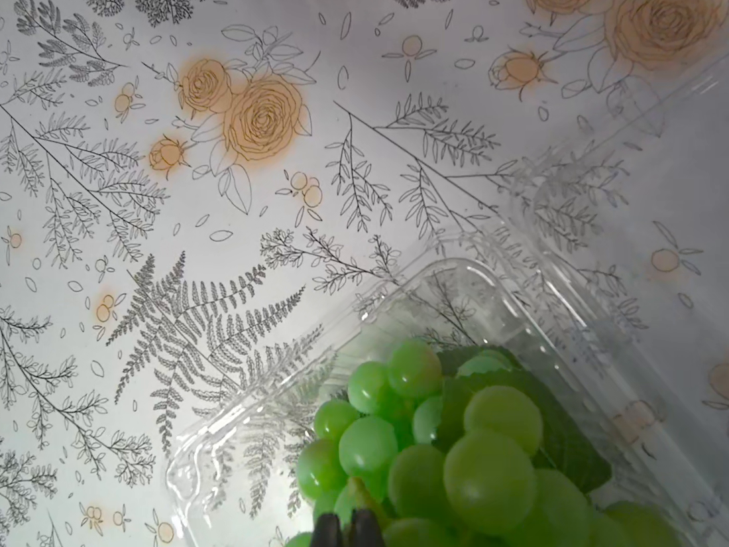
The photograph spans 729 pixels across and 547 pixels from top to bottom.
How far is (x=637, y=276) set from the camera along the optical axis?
0.170 meters

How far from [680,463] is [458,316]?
0.086 metres

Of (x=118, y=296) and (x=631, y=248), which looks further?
(x=118, y=296)

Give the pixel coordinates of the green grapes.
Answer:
(490, 481)

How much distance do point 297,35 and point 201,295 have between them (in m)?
0.129

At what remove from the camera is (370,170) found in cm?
20.1

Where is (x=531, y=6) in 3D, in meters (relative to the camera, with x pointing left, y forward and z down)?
(-0.070, 0.196, -0.105)

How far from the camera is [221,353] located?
204 mm

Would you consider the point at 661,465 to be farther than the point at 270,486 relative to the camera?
No

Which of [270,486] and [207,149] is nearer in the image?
[270,486]

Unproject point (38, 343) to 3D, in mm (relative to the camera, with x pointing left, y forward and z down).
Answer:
(179, 231, 36)

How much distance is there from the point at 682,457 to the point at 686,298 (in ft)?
0.169

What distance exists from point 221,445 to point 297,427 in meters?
0.038

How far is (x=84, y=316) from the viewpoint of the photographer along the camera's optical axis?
0.226 metres

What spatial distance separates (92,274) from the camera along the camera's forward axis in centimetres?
22.9

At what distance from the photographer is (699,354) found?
16.2cm

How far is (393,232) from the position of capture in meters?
0.194

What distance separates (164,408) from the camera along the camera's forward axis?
20.7cm
